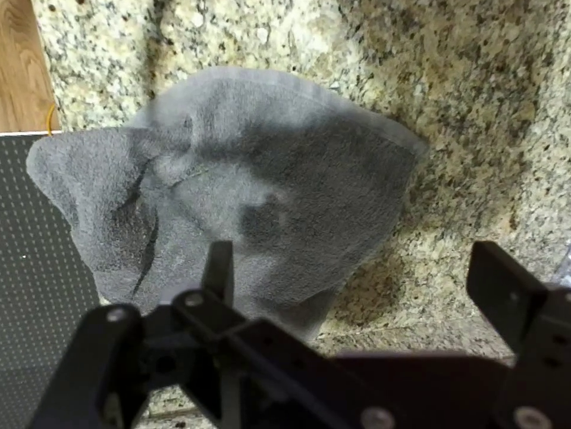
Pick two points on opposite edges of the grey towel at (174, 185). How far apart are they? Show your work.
Actual size ≈ 35.7 cm
Edge pixels: (26, 160), (397, 223)
Size in the image = √((397 − 26)² + (223 − 160)²) = 376 px
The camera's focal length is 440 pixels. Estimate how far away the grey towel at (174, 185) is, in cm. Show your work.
Depth = focal length × actual size ÷ size in the image = 440 × 35.7 ÷ 376 = 41.8 cm
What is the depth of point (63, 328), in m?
1.60
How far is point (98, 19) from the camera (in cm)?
34.4
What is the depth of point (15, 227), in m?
1.35
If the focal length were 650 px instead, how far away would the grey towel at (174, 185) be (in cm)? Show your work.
Depth = focal length × actual size ÷ size in the image = 650 × 35.7 ÷ 376 = 61.7 cm
